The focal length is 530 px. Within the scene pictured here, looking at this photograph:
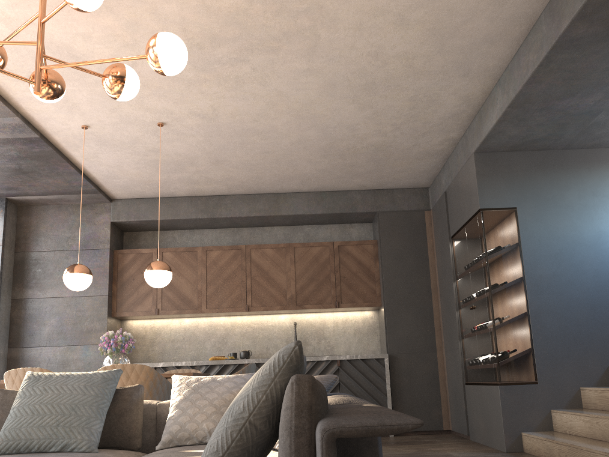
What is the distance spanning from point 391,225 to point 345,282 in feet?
3.05

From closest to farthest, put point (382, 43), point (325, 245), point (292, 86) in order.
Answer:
1. point (382, 43)
2. point (292, 86)
3. point (325, 245)

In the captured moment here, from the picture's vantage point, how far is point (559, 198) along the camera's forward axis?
16.5 feet

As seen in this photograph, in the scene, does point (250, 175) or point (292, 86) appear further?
point (250, 175)

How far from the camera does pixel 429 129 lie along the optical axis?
5.34 meters

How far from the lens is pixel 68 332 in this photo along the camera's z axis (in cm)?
638

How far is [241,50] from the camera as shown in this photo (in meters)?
4.01

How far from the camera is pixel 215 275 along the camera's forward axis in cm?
672

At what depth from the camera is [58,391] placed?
8.61ft

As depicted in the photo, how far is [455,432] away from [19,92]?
5497 mm

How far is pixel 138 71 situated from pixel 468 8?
2435 mm

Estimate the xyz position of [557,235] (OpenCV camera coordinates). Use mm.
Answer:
(2346, 69, 4940)

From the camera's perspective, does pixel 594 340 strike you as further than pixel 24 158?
No

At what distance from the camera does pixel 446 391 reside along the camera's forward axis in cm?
616

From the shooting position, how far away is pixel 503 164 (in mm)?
5139

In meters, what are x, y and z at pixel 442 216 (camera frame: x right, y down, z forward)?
(1.61, -0.14, 6.24)

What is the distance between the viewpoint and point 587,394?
443 centimetres

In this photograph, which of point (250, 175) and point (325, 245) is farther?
point (325, 245)

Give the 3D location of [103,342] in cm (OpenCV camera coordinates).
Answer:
(-171, 96, 442)

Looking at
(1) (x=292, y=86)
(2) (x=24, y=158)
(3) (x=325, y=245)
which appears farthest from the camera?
(3) (x=325, y=245)

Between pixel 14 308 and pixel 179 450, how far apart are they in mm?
5075

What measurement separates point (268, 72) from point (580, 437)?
372 cm

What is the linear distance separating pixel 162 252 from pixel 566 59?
496 cm
